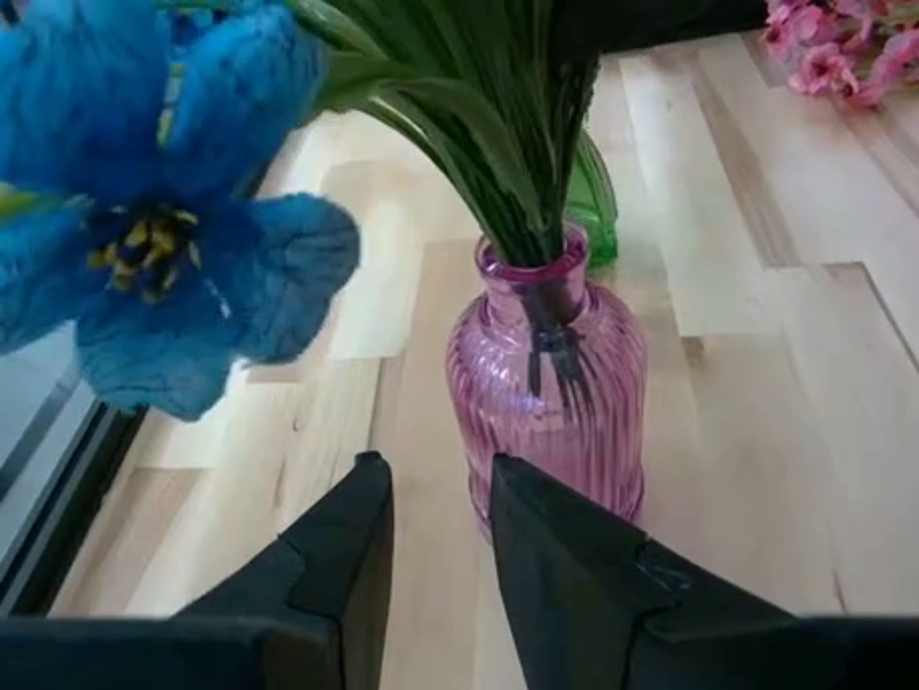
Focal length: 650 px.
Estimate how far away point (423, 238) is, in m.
0.402
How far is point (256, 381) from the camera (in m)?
0.350
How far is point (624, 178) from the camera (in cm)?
39.6
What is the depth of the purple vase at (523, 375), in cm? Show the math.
True size ≈ 6.0 cm
Opposite edges: (447, 379), (646, 371)
Size in pixels = sqrt((646 - 447)^2 + (379 - 371)^2) = 199 px
Distance = focal length * true size / size in pixels = 650 * 6.0 / 199 = 19.6 cm
